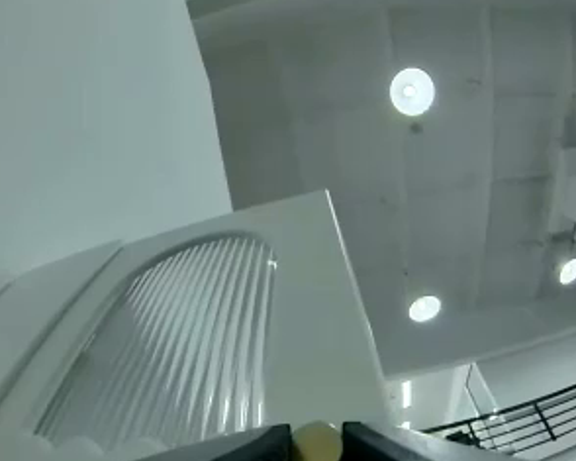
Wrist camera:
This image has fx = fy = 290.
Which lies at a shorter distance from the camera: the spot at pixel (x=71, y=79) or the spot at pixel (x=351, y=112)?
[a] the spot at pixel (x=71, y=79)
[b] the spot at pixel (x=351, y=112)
[a] the spot at pixel (x=71, y=79)
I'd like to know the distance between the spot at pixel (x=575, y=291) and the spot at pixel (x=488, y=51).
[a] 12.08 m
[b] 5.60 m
[b] 5.60 m
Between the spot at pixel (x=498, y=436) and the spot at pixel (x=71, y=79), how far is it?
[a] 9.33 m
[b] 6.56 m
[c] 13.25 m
[b] 6.56 m
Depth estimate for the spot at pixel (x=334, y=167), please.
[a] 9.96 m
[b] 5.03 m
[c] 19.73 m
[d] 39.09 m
[b] 5.03 m
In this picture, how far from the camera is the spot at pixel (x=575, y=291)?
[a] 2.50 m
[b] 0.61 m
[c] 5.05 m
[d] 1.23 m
[c] 5.05 m
